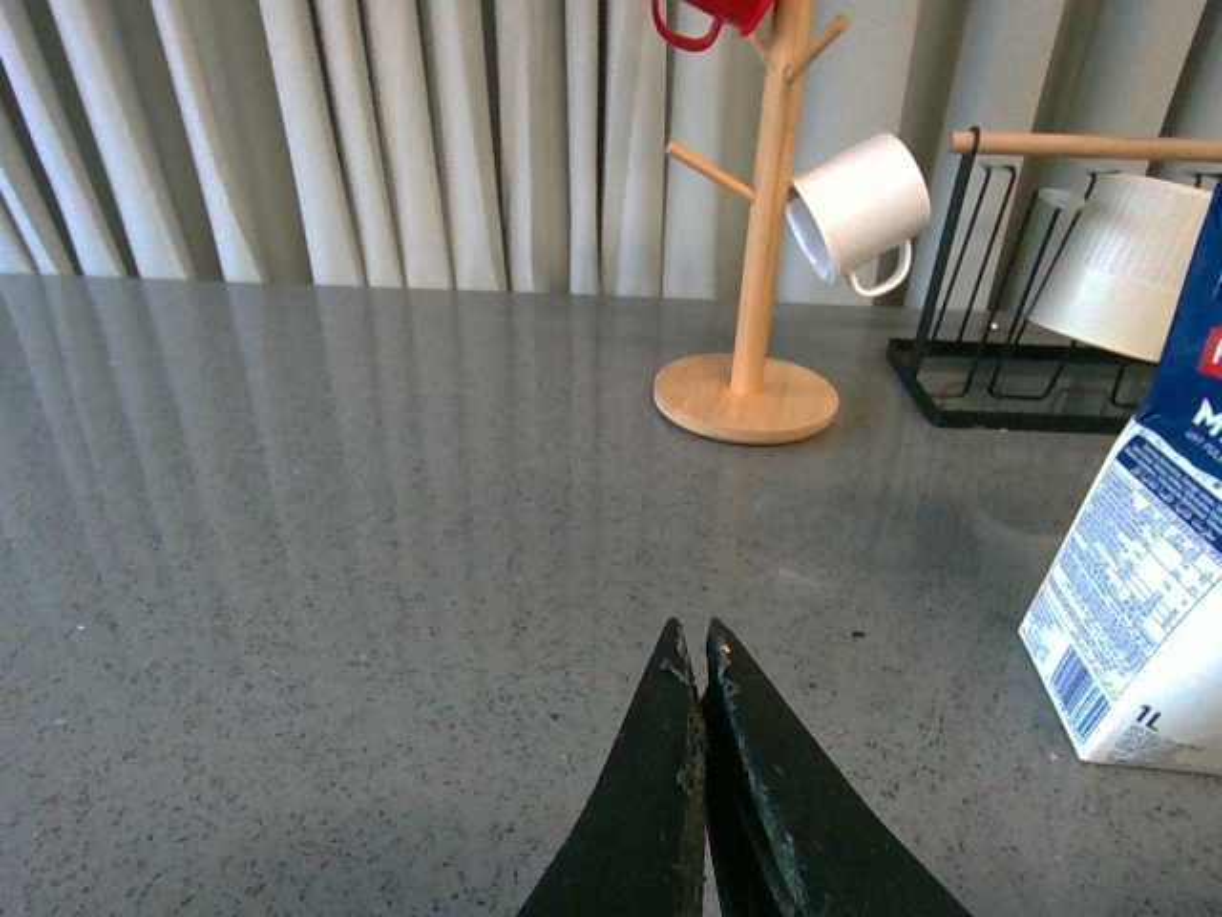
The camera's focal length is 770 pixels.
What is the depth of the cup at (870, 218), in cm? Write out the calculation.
Actual span ≈ 7.7 cm
Endpoints: (805, 251), (926, 191)
Span in pixels = √((926 - 805)² + (251 - 191)²) = 135 px
Depth = focal length · actual span / span in pixels = 770 · 7.7 / 135 = 43.9 cm
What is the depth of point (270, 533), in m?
0.375
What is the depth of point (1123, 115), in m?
0.604
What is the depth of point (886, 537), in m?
0.394
